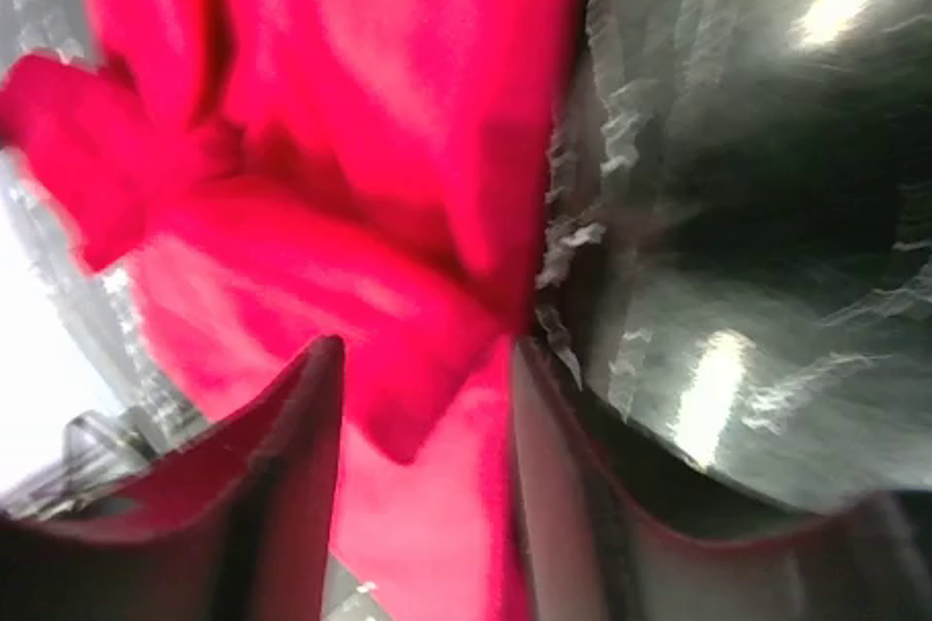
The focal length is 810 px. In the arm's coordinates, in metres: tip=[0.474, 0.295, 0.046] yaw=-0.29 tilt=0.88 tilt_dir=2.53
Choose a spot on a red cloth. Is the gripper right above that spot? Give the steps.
Red cloth: at (308, 164)
Going straight down, the gripper lands at: (507, 299)
Offset right in the picture ≈ -0.067 m
Offset up in the picture ≈ 0.003 m
Picture right, in the arm's axes = (cos(yaw), sin(yaw)) = (cos(-0.29), sin(-0.29)) = (0.958, -0.286)
Picture up, in the arm's axes = (-sin(yaw), cos(yaw)) = (0.286, 0.958)
Move = offset right * picture right + offset up * picture up = -0.067 * (0.958, -0.286) + 0.003 * (0.286, 0.958) = (-0.063, 0.022) m
Goal = tip + move = (0.474, 0.295) + (-0.063, 0.022) = (0.411, 0.317) m
Length of the move = sqrt((-0.063)^2 + 0.022^2) = 0.067 m
Lined up (within 0.02 m)? 0.067 >= 0.02, so no
